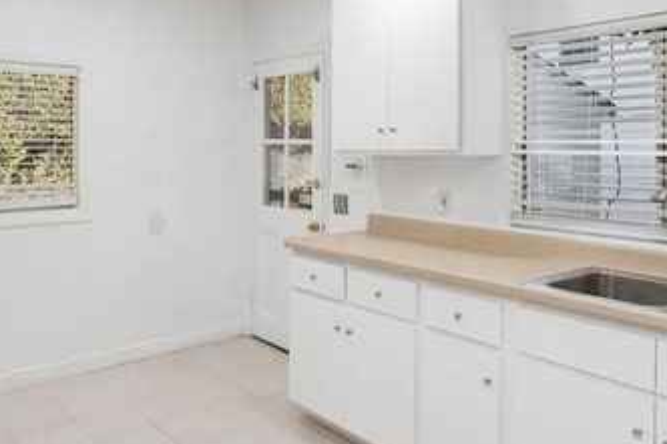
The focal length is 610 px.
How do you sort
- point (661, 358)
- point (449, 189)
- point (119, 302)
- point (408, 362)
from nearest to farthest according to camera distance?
point (661, 358) < point (408, 362) < point (449, 189) < point (119, 302)

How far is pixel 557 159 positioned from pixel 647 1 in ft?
2.46

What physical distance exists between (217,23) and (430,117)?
7.00 ft

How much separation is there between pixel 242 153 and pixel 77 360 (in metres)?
1.78

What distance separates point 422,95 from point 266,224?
188 centimetres

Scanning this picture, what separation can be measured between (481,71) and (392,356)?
132 cm

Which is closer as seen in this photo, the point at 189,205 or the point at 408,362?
the point at 408,362

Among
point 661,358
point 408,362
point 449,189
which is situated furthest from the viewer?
point 449,189

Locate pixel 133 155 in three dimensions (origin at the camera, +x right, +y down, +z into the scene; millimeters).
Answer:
(-1329, -444, 3899)

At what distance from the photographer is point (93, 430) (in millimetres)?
3081

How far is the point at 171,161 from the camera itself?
409cm

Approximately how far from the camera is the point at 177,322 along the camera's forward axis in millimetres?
4258

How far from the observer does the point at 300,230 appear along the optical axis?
4.11 metres

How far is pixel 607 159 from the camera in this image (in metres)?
2.65

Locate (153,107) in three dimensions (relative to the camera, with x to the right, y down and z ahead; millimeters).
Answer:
(-1222, -778, 3958)

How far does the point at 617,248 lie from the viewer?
2554mm

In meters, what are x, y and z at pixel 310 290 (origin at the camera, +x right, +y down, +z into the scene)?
(-0.13, 0.33, 3.08)

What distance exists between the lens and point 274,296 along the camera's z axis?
4374 mm

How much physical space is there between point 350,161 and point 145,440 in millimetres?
1878

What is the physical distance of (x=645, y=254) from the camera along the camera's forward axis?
248 cm

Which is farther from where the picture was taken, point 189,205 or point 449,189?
point 189,205

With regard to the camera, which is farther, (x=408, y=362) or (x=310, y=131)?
(x=310, y=131)

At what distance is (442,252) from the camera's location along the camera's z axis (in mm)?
2968
